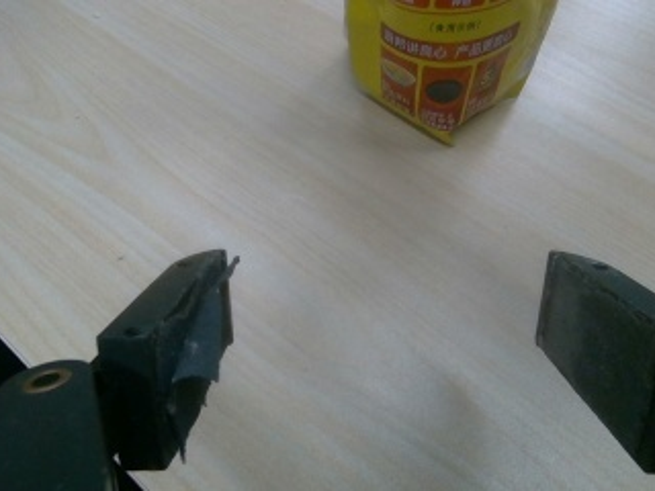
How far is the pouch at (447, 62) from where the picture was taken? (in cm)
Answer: 14.3 centimeters
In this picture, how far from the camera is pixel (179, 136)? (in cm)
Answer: 17.4 centimeters
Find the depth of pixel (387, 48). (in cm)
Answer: 14.9 centimeters
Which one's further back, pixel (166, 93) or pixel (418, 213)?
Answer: pixel (166, 93)
